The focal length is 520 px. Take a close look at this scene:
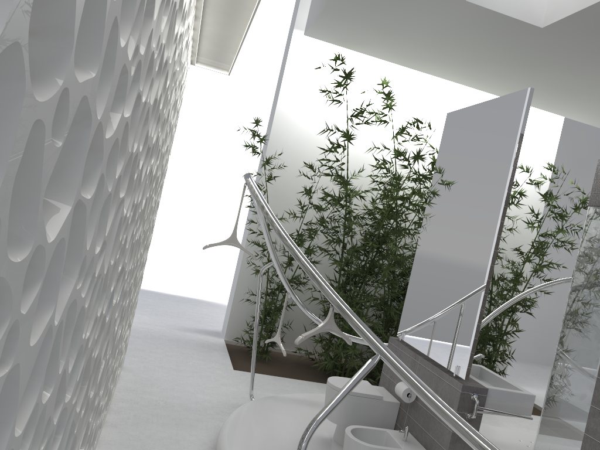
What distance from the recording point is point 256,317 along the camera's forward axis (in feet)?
16.5

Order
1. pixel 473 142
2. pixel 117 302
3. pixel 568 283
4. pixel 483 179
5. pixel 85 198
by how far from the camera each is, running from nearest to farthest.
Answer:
pixel 85 198, pixel 117 302, pixel 483 179, pixel 473 142, pixel 568 283

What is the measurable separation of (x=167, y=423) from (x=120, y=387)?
2.51ft

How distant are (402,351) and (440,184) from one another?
4.63ft

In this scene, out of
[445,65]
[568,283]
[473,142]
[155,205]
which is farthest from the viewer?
[568,283]

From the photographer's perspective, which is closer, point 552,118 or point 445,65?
point 445,65

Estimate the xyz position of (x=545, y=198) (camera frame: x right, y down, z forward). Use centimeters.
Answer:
(325, -35, 688)

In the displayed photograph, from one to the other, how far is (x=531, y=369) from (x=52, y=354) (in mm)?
10661

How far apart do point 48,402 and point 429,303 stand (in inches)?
132

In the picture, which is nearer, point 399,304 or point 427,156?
point 399,304

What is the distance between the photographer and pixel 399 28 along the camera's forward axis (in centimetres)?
542

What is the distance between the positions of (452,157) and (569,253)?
26.6ft

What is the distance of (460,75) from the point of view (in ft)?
21.0

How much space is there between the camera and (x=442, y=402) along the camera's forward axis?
203 centimetres

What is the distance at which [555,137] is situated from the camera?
8162 mm

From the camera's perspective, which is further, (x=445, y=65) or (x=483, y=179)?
(x=445, y=65)

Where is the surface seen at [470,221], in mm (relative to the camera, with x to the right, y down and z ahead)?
(1237, -28, 3775)

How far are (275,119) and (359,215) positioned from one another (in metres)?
1.76

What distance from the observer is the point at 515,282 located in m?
6.94

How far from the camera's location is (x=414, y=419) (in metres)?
3.84

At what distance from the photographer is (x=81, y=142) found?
0.90 meters

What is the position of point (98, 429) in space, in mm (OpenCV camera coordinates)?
(-1262, 1276, 3248)

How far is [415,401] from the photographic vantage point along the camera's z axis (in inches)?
153
